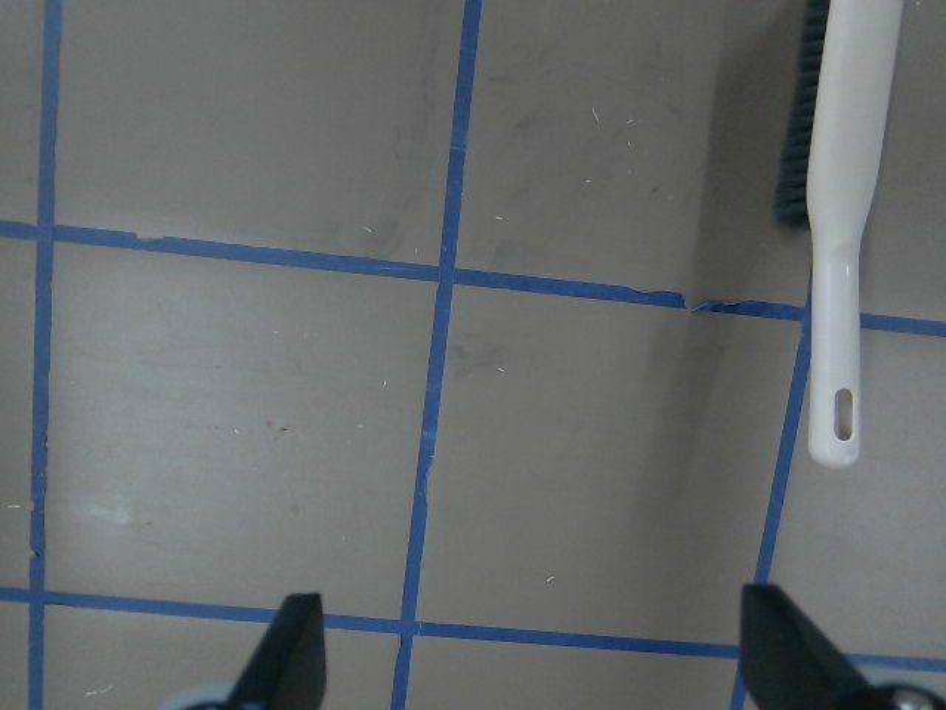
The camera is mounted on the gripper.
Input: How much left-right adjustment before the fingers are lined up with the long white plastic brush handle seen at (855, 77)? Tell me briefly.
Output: Around 0.188 m to the right.
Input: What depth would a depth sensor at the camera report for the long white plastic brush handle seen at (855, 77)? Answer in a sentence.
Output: The camera is 0.365 m from the long white plastic brush handle seen at (855, 77).
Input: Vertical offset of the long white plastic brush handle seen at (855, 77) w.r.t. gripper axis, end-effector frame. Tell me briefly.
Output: 0.185 m up relative to the gripper axis.
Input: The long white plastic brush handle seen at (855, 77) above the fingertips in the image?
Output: Yes.
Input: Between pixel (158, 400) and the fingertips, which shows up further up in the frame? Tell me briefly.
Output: In the frame, pixel (158, 400) appears further up.
